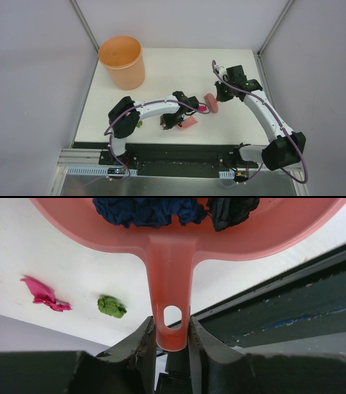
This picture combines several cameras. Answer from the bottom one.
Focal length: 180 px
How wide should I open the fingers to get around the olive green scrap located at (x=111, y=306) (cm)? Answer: 2.8 centimetres
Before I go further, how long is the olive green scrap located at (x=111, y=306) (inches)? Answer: 1.8 inches
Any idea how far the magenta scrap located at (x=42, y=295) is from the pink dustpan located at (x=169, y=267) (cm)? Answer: 27.3 centimetres
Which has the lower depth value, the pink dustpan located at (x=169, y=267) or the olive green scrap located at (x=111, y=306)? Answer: the pink dustpan
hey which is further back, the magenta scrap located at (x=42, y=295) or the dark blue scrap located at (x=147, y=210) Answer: the magenta scrap
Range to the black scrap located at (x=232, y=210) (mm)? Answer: 88 millimetres
